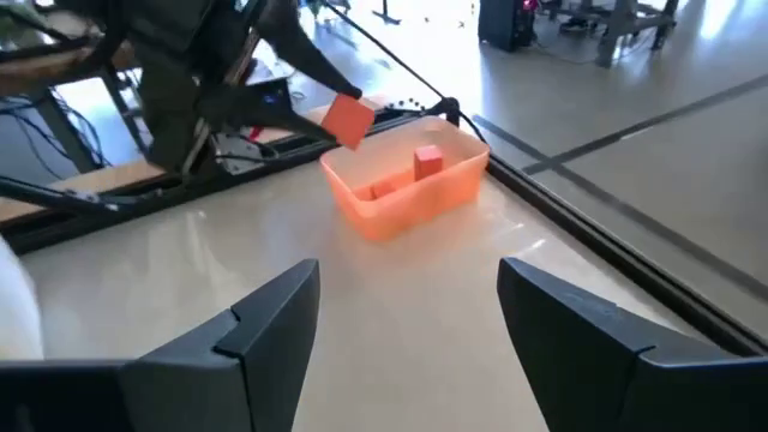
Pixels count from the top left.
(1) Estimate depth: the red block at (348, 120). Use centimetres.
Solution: 27.0 cm
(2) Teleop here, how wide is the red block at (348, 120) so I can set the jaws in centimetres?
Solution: 2.9 cm
